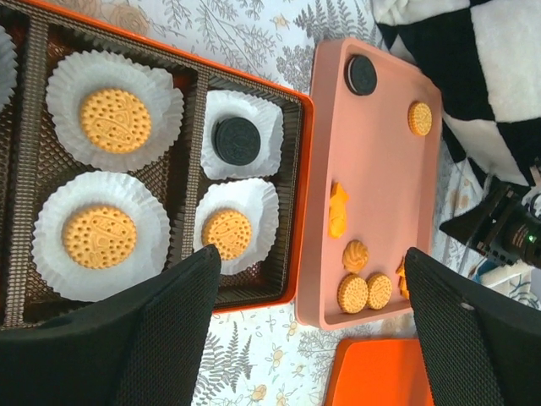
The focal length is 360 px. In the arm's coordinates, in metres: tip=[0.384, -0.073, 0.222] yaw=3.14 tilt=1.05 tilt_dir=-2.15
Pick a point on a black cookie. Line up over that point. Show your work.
Black cookie: at (236, 139)
Going straight down, the gripper lands at: (148, 219)
Gap right in the image: about 0.079 m
Gap up in the image: about 0.071 m
Image right, in the arm's axes = (cos(yaw), sin(yaw)) = (cos(3.14), sin(3.14)) = (-1.000, 0.002)
Image up, in the arm's axes = (-sin(yaw), cos(yaw)) = (-0.002, -1.000)
Move = gap right * image right + gap up * image up = 0.079 * (-1.000, 0.002) + 0.071 * (-0.002, -1.000) = (-0.079, -0.071) m
Goal = tip + move = (0.384, -0.073) + (-0.079, -0.071) = (0.305, -0.144) m
Length of the move = sqrt((-0.079)^2 + (-0.071)^2) = 0.106 m
Already lined up (within 0.02 m)? 0.106 >= 0.02, so no
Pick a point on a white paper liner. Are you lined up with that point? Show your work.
White paper liner: at (81, 283)
Going straight down, the gripper lands at: (148, 219)
Gap right in the image: about -0.049 m
Gap up in the image: about -0.044 m
Image right, in the arm's axes = (cos(yaw), sin(yaw)) = (cos(3.14), sin(3.14)) = (-1.000, 0.002)
Image up, in the arm's axes = (-sin(yaw), cos(yaw)) = (-0.002, -1.000)
Move = gap right * image right + gap up * image up = -0.049 * (-1.000, 0.002) + (-0.044) * (-0.002, -1.000) = (0.049, 0.044) m
Goal = tip + move = (0.384, -0.073) + (0.049, 0.044) = (0.433, -0.029) m
Length of the move = sqrt(0.049^2 + 0.044^2) = 0.066 m
Lined up (within 0.02 m)? 0.066 >= 0.02, so no
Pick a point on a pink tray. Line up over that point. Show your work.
Pink tray: at (370, 156)
Going straight down, the gripper lands at: (148, 219)
Gap right in the image: about 0.273 m
Gap up in the image: about 0.065 m
Image right, in the arm's axes = (cos(yaw), sin(yaw)) = (cos(3.14), sin(3.14)) = (-1.000, 0.002)
Image up, in the arm's axes = (-sin(yaw), cos(yaw)) = (-0.002, -1.000)
Move = gap right * image right + gap up * image up = 0.273 * (-1.000, 0.002) + 0.065 * (-0.002, -1.000) = (-0.273, -0.064) m
Goal = tip + move = (0.384, -0.073) + (-0.273, -0.064) = (0.111, -0.137) m
Length of the move = sqrt((-0.273)^2 + (-0.064)^2) = 0.280 m
Already lined up (within 0.02 m)? 0.280 >= 0.02, so no
